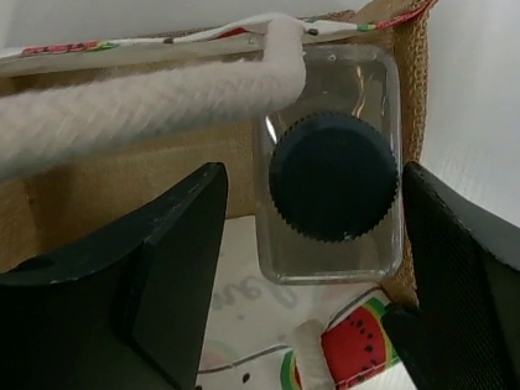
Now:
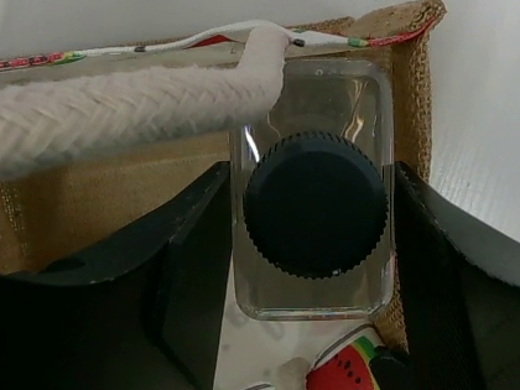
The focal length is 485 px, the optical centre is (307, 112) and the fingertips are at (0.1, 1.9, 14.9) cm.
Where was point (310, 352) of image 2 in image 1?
[323, 314]
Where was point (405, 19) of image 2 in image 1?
[407, 0]
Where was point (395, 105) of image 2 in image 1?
[401, 85]
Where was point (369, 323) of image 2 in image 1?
[378, 286]
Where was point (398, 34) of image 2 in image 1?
[400, 14]
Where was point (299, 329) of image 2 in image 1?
[312, 295]
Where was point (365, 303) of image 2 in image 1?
[376, 267]
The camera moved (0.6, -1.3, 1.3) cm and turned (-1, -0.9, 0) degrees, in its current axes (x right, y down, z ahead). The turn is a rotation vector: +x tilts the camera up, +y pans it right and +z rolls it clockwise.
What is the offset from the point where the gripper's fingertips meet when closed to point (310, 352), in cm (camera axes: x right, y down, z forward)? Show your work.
Same point in image 1: (323, 314)
Lens distortion: small
With the camera's turn undone = (323, 314) rotated by (1, 0.9, 0) degrees = (330, 304)
Shift in y = 304 - 352 = -48 px
Pixels from centre = 304 - 112 = 192 px
Depth = (focal length * move down - pixels from centre * move ahead) / shift = (485 * (-1.3) - 192 * 1.3) / (-48) = (-630.5 - 249.6) / (-48) = -880.1 / (-48) = 18.3 cm
Right of the camera = (x - centre x) * depth / focal length = (310 - 307) * 18.3 / 485 = 0.1 cm
Down from the camera = (y - centre y) * depth / focal length = (352 - 112) * 18.3 / 485 = 9.1 cm
Offset = (right, down, depth) - fingertips = (0.1, 9.1, 18.3) - (0.1, 1.9, 14.9) = (0.0, 7.2, 3.4) cm
Is that point where the fingertips would close? no
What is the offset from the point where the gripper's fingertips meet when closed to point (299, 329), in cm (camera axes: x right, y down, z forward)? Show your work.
Same point in image 1: (312, 295)
Lens distortion: small
With the camera's turn undone = (312, 295) rotated by (1, 0.9, 0) degrees = (320, 285)
Shift in y = 285 - 329 = -44 px
Pixels from centre = 285 - 112 = 173 px
Depth = (focal length * move down - pixels from centre * move ahead) / shift = (485 * (-1.3) - 173 * 1.3) / (-44) = (-630.5 - 224.9) / (-44) = -855.4 / (-44) = 19.4 cm
Right of the camera = (x - centre x) * depth / focal length = (299 - 307) * 19.4 / 485 = -0.3 cm
Down from the camera = (y - centre y) * depth / focal length = (329 - 112) * 19.4 / 485 = 8.7 cm
Offset = (right, down, depth) - fingertips = (-0.3, 8.7, 19.4) - (0.1, 1.9, 14.9) = (-0.4, 6.8, 4.5) cm
Is that point where the fingertips would close? no
